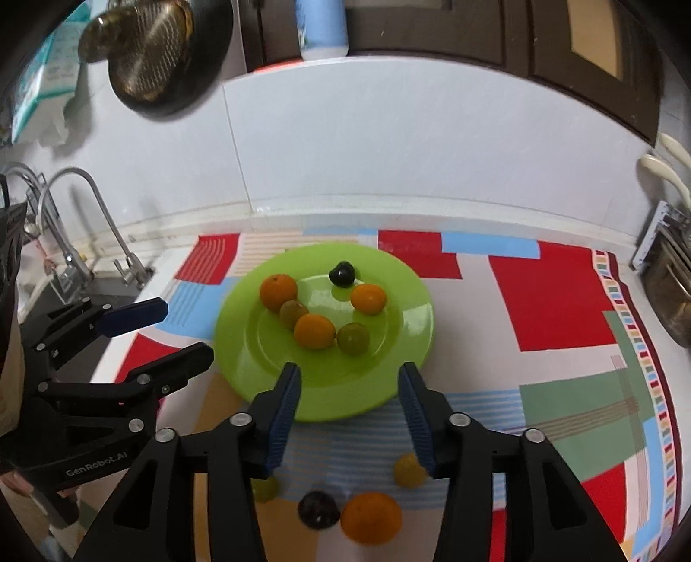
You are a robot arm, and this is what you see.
Relative to the camera, the surface at [364, 131] sits at a depth of 272 mm.
The yellow fruit seen at [408, 470] sits 150 mm from the camera.
Along the camera's viewing axis, the brown fruit seen at [293, 313] is 246 mm out.
The z-distance from the camera to the green fruit seen at [264, 488] is 143 mm.
Comparing the dark fruit seen at [341, 273] and the green plate seen at [410, 341], the smaller distance from the camera belongs to the green plate.
